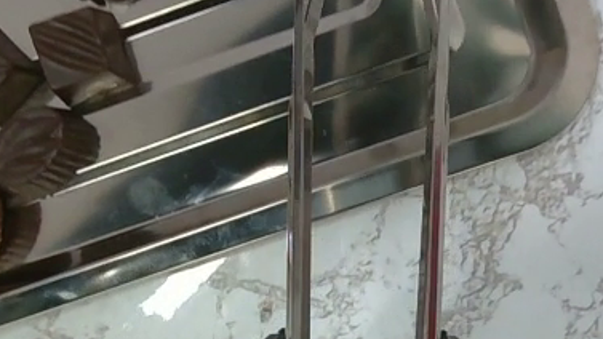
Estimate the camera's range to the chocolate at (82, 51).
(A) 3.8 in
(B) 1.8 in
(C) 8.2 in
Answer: C
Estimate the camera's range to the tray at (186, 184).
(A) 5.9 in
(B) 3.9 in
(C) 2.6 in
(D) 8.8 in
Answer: D
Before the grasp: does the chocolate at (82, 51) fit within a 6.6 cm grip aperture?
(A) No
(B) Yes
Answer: B
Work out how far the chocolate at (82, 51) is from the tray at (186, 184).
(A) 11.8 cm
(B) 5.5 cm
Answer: B
